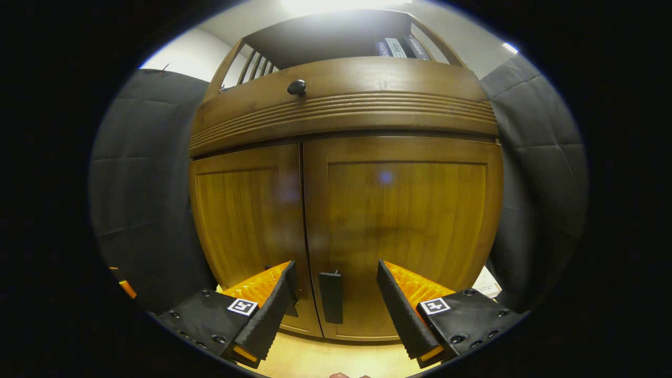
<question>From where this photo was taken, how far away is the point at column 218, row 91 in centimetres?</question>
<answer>Its depth is about 25.7 cm.</answer>
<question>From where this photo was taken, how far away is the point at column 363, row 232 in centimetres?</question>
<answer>Its depth is about 19.8 cm.</answer>
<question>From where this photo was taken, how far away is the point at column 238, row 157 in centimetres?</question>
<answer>Its depth is about 21.8 cm.</answer>
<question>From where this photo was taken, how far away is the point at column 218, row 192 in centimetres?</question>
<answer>Its depth is about 23.2 cm.</answer>
